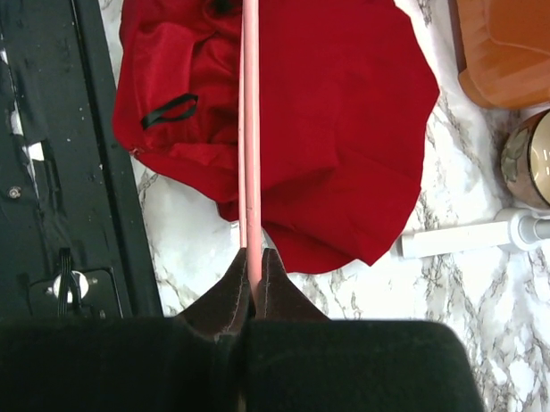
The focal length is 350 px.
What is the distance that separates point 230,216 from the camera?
0.36 meters

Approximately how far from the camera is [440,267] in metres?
0.44

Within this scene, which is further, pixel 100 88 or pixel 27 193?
pixel 100 88

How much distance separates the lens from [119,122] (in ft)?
0.81

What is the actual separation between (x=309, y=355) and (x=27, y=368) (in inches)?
1.01

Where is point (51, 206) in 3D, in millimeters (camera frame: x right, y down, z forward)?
(-207, 0, 320)

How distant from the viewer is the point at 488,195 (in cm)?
46.3

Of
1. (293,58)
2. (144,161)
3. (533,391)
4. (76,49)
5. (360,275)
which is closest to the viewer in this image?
(144,161)

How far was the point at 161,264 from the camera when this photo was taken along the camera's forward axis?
34.6 centimetres

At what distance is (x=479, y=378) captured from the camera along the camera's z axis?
1.478 ft

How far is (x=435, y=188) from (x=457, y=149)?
2.47 inches

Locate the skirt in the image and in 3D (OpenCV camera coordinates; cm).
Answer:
(343, 111), at (6.7, -9.2, 34.5)

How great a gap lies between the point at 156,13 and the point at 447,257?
418 millimetres

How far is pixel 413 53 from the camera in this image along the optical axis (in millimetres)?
385

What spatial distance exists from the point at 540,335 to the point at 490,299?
0.11 metres

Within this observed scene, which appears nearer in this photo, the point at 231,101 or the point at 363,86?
the point at 231,101

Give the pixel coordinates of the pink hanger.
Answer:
(251, 128)

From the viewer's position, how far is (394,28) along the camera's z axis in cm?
37.8

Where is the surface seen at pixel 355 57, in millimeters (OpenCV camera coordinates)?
(78, -144, 339)
